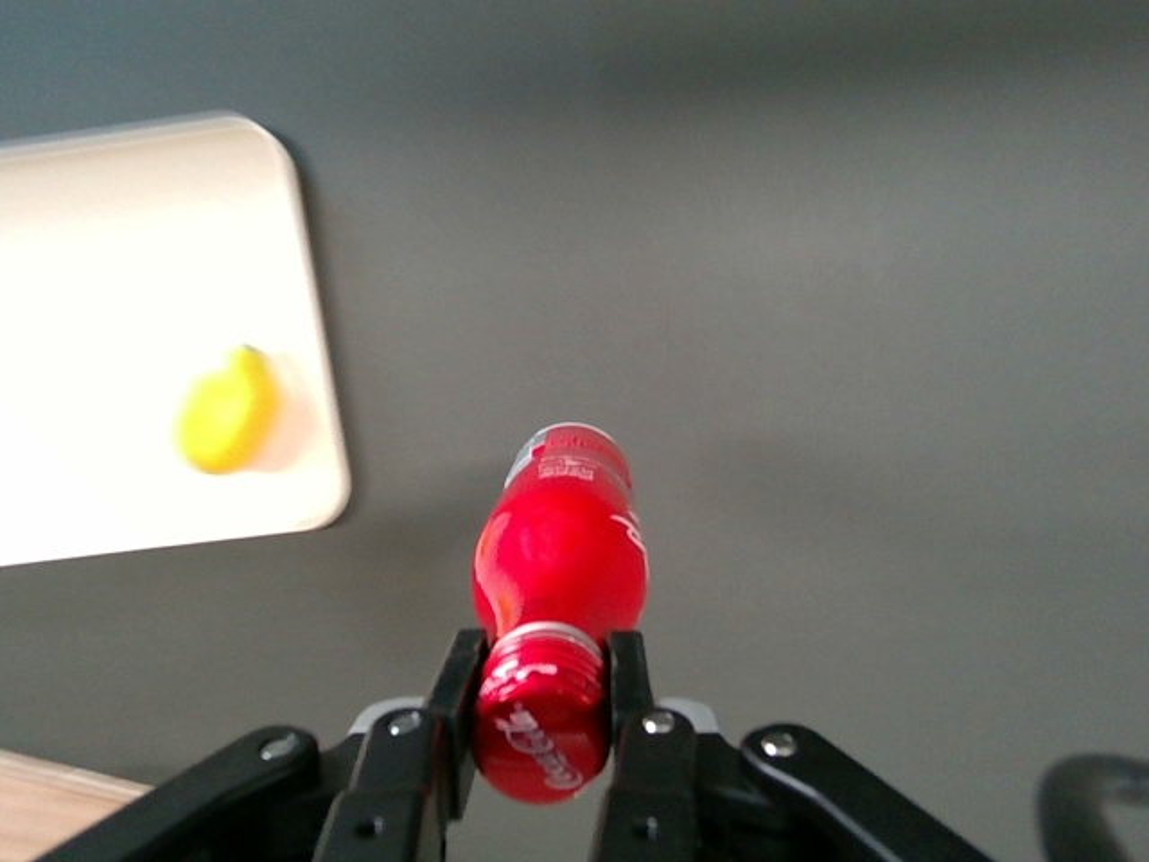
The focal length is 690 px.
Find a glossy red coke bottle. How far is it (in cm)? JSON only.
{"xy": [555, 548], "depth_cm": 17.1}
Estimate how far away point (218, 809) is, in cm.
9.2
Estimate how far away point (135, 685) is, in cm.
49.4
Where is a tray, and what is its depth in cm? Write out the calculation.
Location: (110, 272)
Edge pixels: (130, 129), (178, 545)
Size in pixels = sqrt((178 - 130)^2 + (545 - 129)^2) = 419 px
Actual size: about 27.5 cm
Depth = focal length * actual size / size in pixels = 690 * 27.5 / 419 = 45.3 cm
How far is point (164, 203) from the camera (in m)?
0.443
